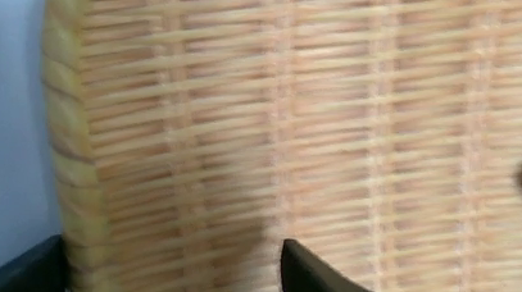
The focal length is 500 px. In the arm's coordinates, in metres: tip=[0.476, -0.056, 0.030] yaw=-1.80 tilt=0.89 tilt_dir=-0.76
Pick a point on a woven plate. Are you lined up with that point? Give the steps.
Woven plate: at (335, 63)
Going straight down, the gripper lands at: (171, 247)
Offset right in the picture ≈ 0.034 m
Offset up in the picture ≈ 0.053 m
Picture right, in the arm's axes = (cos(yaw), sin(yaw)) = (cos(-1.80), sin(-1.80)) = (-0.227, -0.974)
Picture up, in the arm's axes = (-sin(yaw), cos(yaw)) = (0.974, -0.227)
Move = offset right * picture right + offset up * picture up = 0.034 * (-0.227, -0.974) + 0.053 * (0.974, -0.227) = (0.044, -0.045) m
New position = tip + move = (0.476, -0.056) + (0.044, -0.045) = (0.520, -0.101) m
Distance to move = sqrt(0.044^2 + (-0.045)^2) = 0.063 m
Lined up (within 0.02 m)? 0.063 >= 0.02, so no
